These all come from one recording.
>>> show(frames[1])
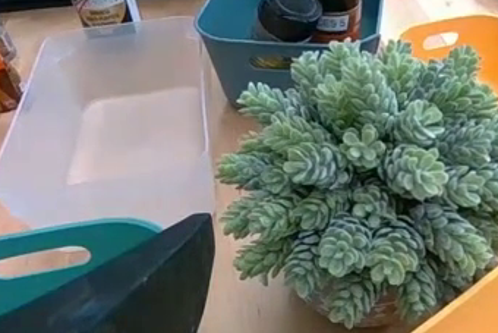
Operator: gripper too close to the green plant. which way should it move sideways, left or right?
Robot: left
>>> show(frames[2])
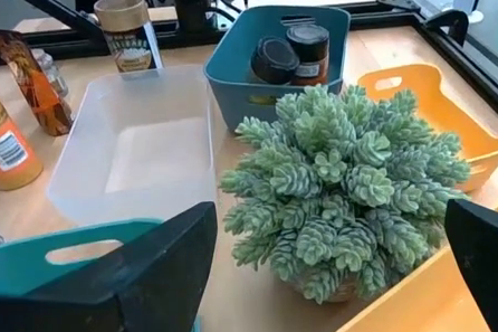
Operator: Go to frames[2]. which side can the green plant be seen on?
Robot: right
